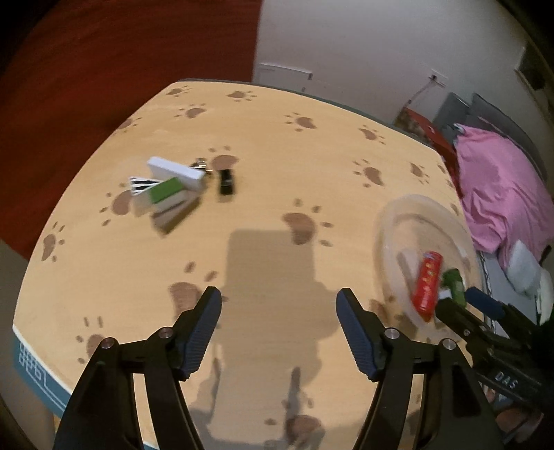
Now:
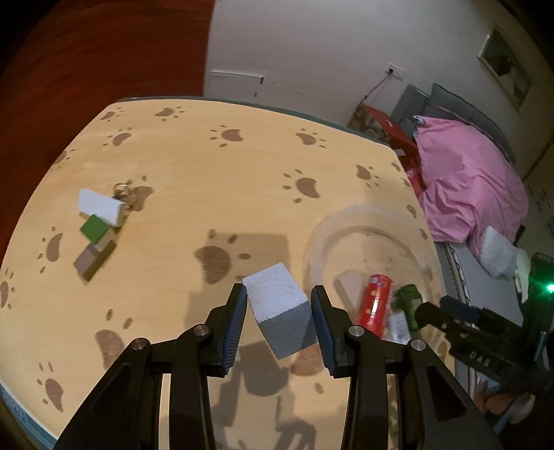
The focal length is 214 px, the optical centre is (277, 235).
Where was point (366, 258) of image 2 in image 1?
[420, 241]
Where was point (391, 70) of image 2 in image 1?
[434, 76]
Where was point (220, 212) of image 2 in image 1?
[303, 185]
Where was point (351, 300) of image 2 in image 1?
[411, 271]
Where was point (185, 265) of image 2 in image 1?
[274, 226]
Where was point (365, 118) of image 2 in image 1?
[409, 122]
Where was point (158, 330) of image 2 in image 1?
[244, 283]
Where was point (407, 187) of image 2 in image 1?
[450, 188]
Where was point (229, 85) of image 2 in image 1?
[278, 78]
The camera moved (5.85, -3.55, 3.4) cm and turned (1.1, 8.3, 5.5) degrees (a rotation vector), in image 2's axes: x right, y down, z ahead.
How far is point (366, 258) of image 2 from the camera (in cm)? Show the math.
In image 1: (420, 241)
Lens distortion: too large to triangulate
Depth ≈ 27.5 cm
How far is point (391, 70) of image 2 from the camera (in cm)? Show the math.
In image 1: (434, 76)
Lens distortion: too large to triangulate
Depth ≈ 109.1 cm
